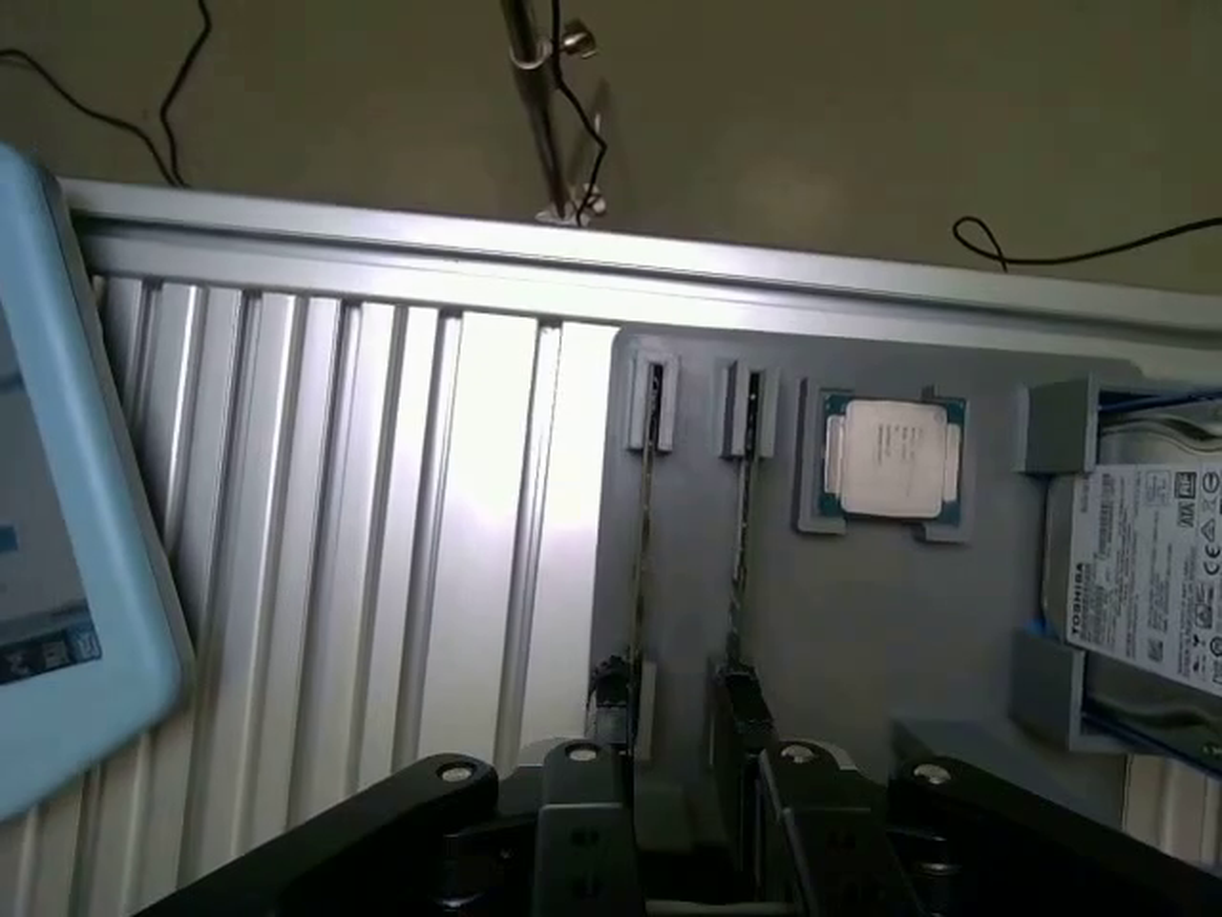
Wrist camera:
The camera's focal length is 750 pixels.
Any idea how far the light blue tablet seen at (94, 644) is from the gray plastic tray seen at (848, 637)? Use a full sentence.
The 3D distance between the light blue tablet seen at (94, 644) and the gray plastic tray seen at (848, 637) comes to 26.8 centimeters.

